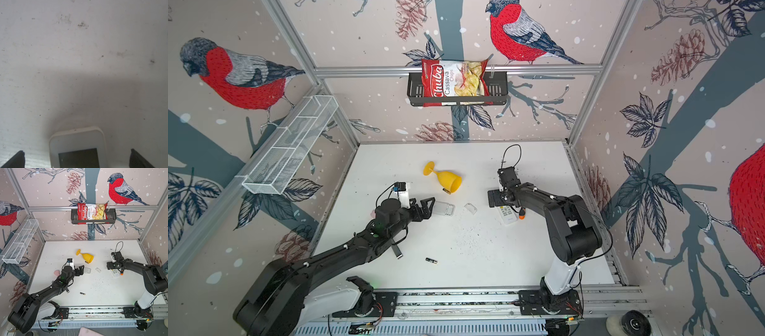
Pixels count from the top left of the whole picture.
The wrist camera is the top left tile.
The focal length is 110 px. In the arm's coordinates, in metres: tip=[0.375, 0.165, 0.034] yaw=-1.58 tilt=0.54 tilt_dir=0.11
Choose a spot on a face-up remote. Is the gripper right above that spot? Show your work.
Face-up remote: pixel (74, 139)
Where the gripper would land: (77, 151)
Offset right in the image: about -0.002 m
Offset up in the image: about 0.011 m
Image right, in the arm's axes = (cos(yaw), sin(yaw)) = (cos(-1.58), sin(-1.58)) = (-0.009, -1.000)
Image up, in the arm's axes = (-sin(yaw), cos(yaw)) = (1.000, -0.009)
Move = offset right * image right + offset up * image up = -0.002 * (-0.009, -1.000) + 0.011 * (1.000, -0.009) = (0.011, 0.002) m
Goal = tip + move = (0.375, 0.165) + (0.011, 0.002) = (0.386, 0.167) m
Length of the move = sqrt(0.011^2 + 0.002^2) = 0.011 m
Lined up (within 0.02 m)? 0.011 < 0.02, so yes
